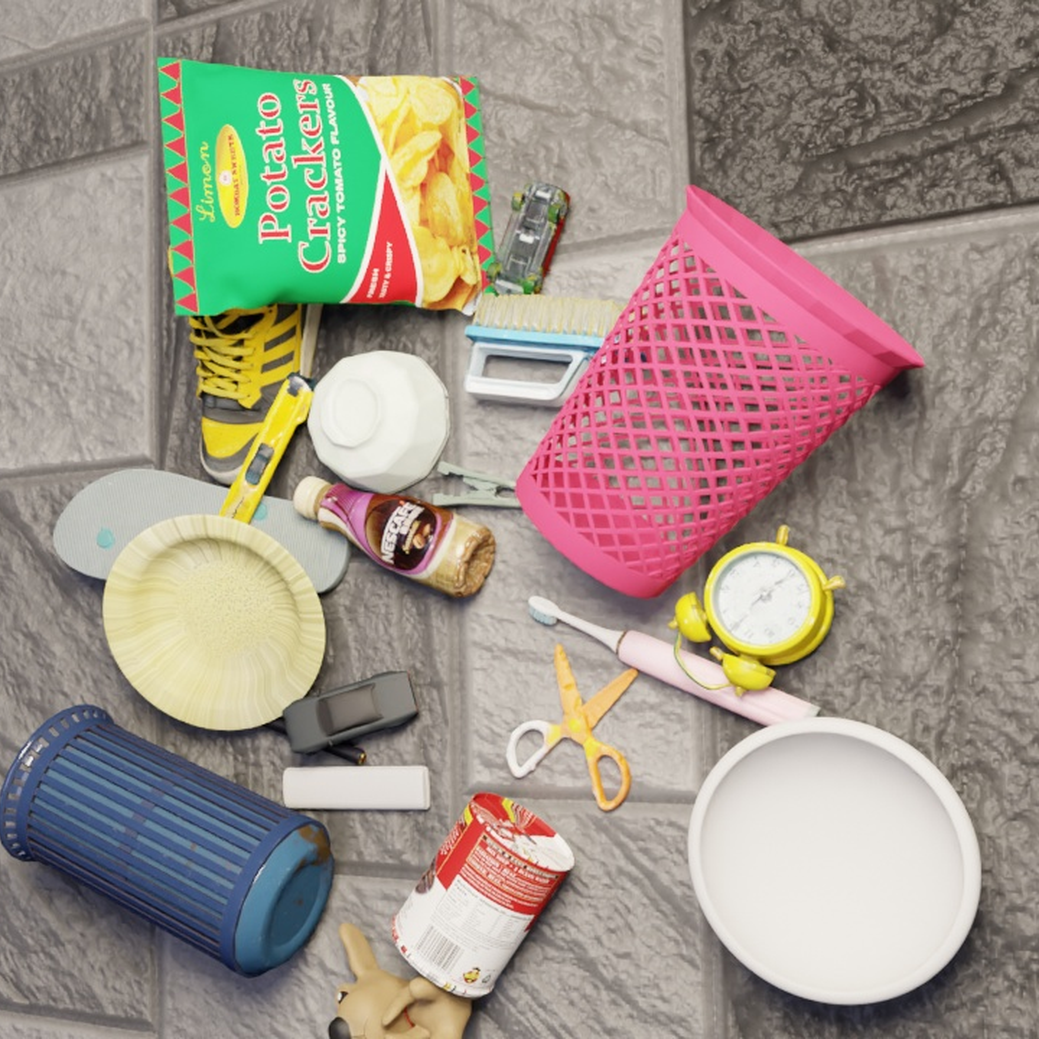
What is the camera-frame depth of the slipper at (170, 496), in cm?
112.6
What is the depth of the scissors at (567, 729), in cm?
97.3
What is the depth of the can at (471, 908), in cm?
95.7
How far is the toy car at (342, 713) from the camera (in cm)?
103.9
